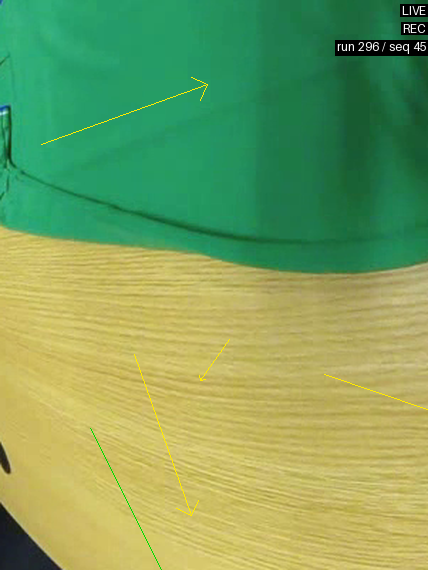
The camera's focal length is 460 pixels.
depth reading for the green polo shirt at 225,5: 15.8 centimetres
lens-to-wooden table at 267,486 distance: 20.2 centimetres
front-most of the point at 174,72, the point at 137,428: The point at 174,72
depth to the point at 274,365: 18.4 centimetres
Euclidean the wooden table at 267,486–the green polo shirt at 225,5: 21.5 centimetres
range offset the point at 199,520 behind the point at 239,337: 5.1 centimetres
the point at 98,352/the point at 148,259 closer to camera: The point at 148,259
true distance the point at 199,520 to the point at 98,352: 12.0 centimetres
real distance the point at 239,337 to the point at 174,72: 12.0 centimetres
